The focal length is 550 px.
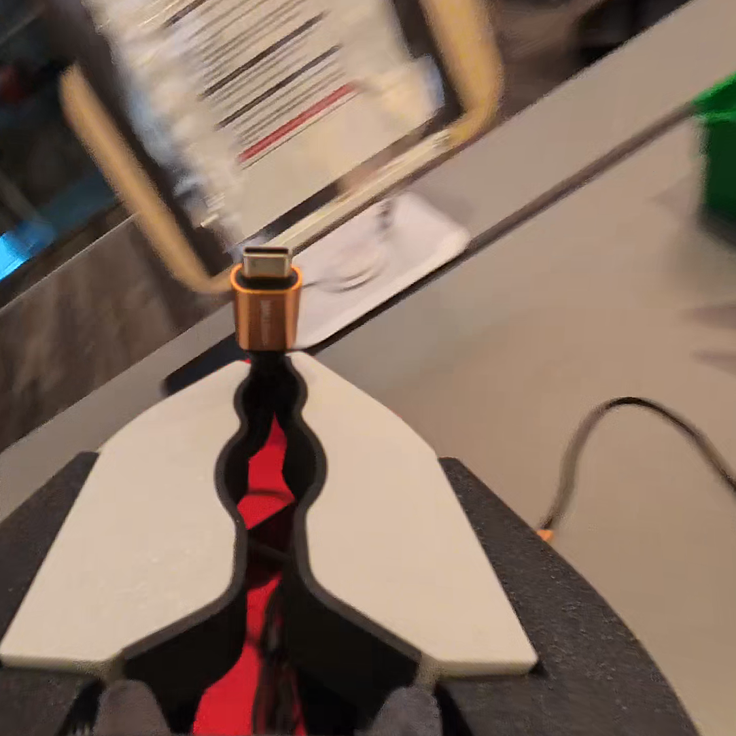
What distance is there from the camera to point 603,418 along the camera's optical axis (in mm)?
468

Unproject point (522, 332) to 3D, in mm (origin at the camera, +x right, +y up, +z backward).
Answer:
(134, 30, -545)

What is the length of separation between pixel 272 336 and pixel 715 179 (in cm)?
54.7

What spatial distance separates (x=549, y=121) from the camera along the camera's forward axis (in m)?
0.74

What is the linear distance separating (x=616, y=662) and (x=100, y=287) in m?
2.69

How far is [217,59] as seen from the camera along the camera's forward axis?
17.98 inches

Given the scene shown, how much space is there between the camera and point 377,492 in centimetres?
8.8

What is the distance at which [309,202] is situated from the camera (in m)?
0.52

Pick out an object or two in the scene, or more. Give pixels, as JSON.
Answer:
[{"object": "red bin", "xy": [255, 511]}]

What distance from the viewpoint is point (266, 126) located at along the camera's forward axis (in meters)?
0.49

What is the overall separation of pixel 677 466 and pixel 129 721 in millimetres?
447

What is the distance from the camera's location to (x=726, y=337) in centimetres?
48.4

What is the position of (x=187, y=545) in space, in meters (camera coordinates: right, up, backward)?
(-0.026, -0.025, -0.073)

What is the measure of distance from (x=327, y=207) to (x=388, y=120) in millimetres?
92

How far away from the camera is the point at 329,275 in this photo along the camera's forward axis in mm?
675
